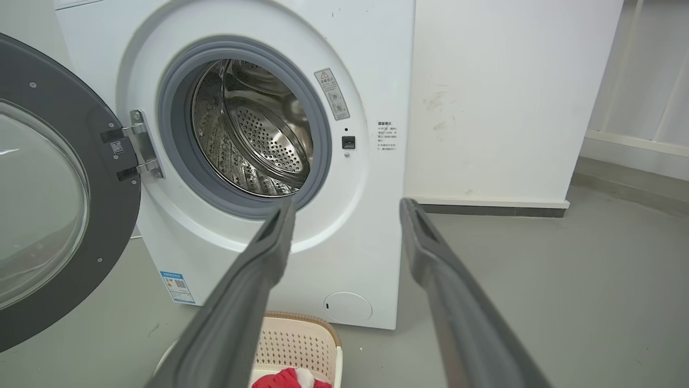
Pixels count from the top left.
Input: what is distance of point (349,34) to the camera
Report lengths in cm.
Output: 37.0 centimeters
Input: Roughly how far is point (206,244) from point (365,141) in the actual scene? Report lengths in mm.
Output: 437 millimeters
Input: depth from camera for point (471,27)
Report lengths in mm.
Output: 832 millimeters
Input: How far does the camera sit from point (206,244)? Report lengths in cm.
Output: 60.7 centimeters
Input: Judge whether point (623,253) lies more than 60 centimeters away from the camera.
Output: yes
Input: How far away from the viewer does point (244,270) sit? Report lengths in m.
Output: 0.078 meters
